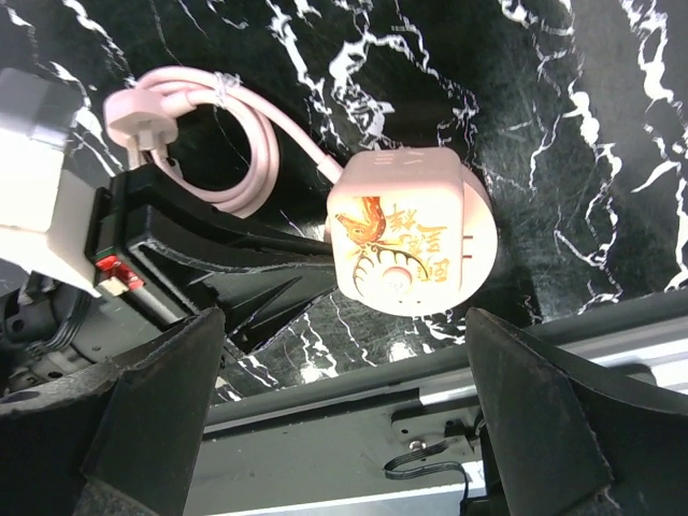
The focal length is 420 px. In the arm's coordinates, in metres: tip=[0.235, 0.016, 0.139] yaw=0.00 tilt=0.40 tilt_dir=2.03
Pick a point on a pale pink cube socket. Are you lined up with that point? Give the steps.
Pale pink cube socket: pixel (412, 228)
Where the gripper would land: (384, 192)
Offset right in the image: about 0.021 m
Offset up in the image: about 0.018 m, after correcting for the viewing angle (in raw pixels, the point is below the landing spot)
Image right, in the arm's axes = (cos(yaw), sin(yaw)) = (cos(0.00), sin(0.00)) = (1.000, 0.000)
Image up, in the arm's axes = (-sin(yaw), cos(yaw)) = (0.000, 1.000)
Move = offset right * image right + offset up * image up = 0.021 * (1.000, 0.000) + 0.018 * (0.000, 1.000) = (0.021, 0.018) m
New position = tip + move = (0.235, 0.016) + (0.021, 0.018) = (0.256, 0.034) m
Distance to move = sqrt(0.021^2 + 0.018^2) = 0.028 m
Lined up (within 0.02 m)? 0.028 >= 0.02, so no
